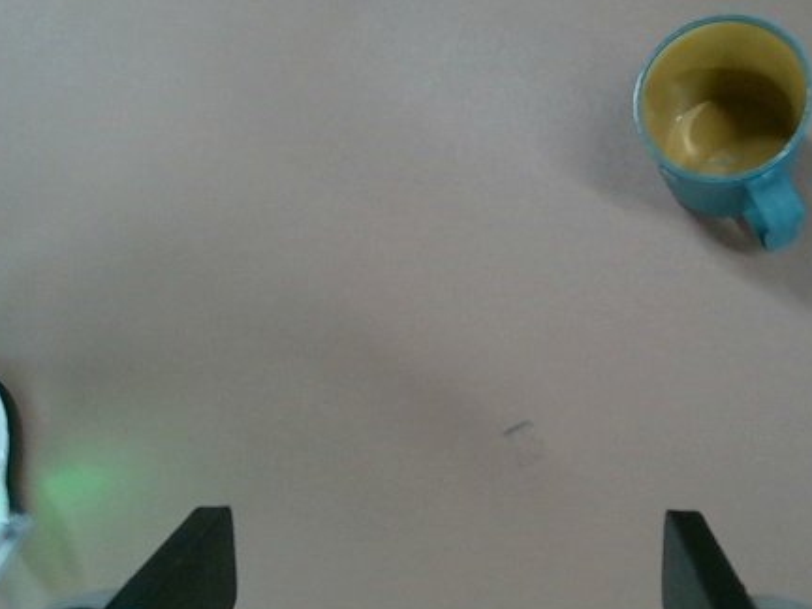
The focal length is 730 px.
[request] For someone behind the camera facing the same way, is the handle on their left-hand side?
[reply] No.
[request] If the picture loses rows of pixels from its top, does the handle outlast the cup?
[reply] Yes.
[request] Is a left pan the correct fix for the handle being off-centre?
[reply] No.
